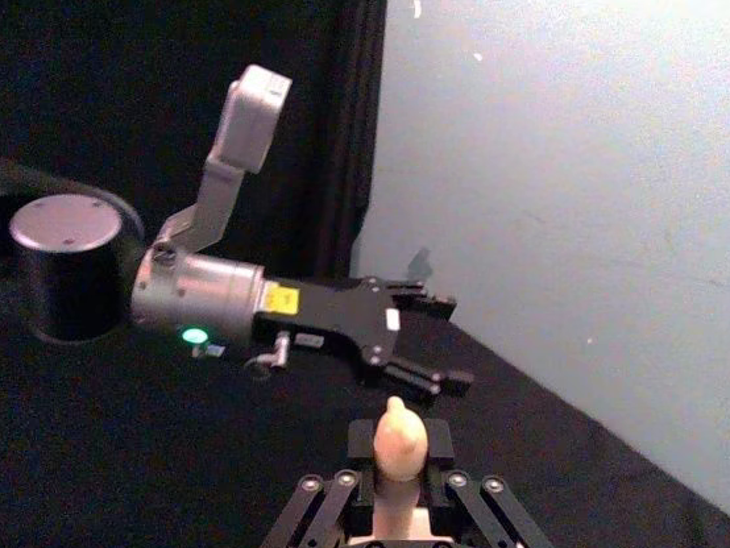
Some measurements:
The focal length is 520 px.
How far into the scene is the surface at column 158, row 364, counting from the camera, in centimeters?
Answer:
51.8 cm
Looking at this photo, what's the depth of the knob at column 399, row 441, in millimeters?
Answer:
141 mm
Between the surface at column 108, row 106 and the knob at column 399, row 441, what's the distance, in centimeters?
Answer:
85.1 cm
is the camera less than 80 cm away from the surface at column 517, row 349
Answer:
yes
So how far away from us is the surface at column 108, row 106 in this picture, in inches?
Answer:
32.2 in
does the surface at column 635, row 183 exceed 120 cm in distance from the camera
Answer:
no
